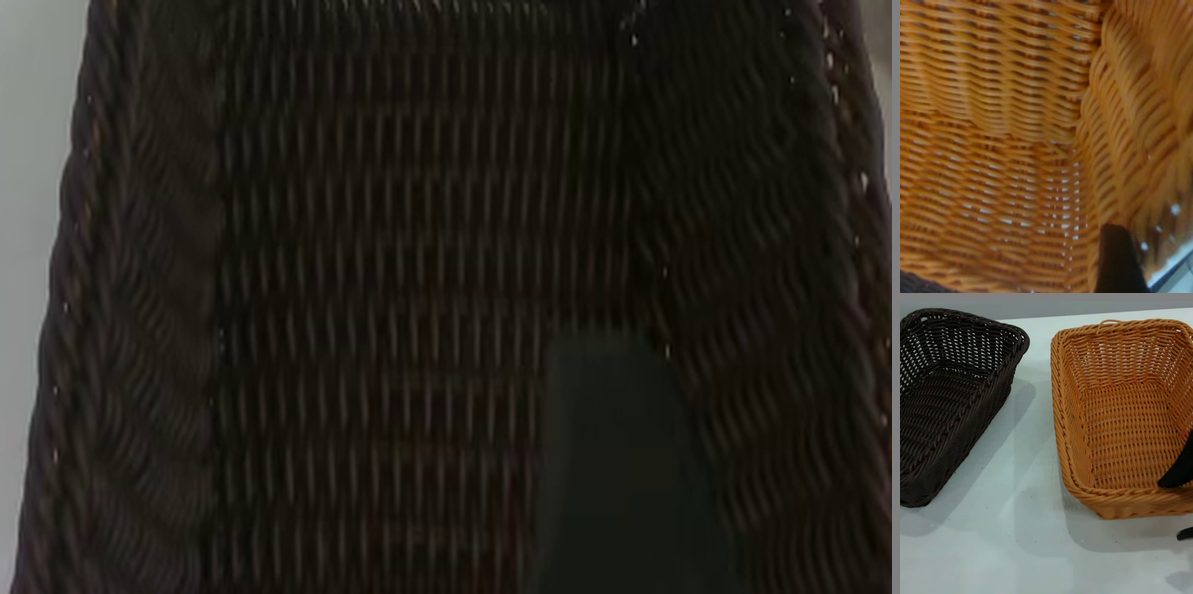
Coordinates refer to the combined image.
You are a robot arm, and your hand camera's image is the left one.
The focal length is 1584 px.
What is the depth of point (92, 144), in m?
0.418
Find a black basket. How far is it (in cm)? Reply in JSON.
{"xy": [452, 104], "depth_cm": 52.4}
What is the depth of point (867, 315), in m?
0.398
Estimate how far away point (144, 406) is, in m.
0.431
